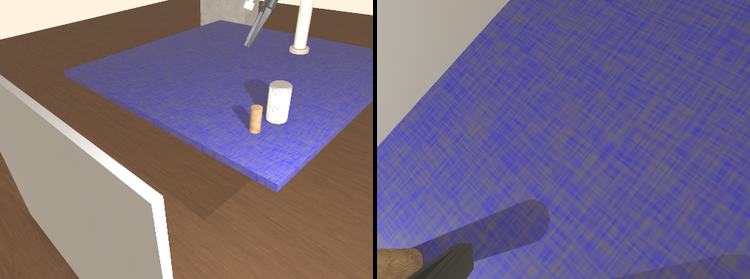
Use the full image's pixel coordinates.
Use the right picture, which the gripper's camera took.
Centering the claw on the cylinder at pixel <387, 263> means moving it 8 in to the left and 4 in down.
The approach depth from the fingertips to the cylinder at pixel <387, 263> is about 7 in.
